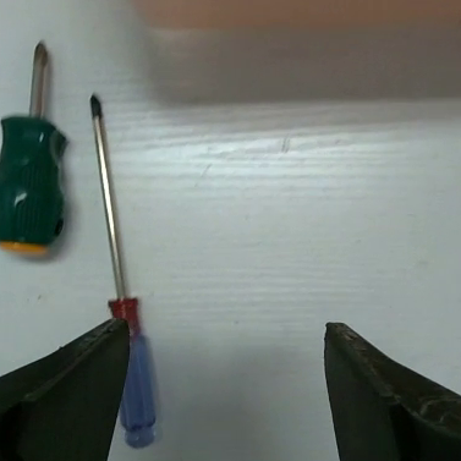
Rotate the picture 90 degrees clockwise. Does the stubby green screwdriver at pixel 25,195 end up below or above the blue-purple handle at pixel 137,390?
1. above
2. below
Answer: 1. above
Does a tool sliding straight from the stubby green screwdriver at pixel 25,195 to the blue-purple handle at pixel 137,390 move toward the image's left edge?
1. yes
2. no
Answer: 2. no
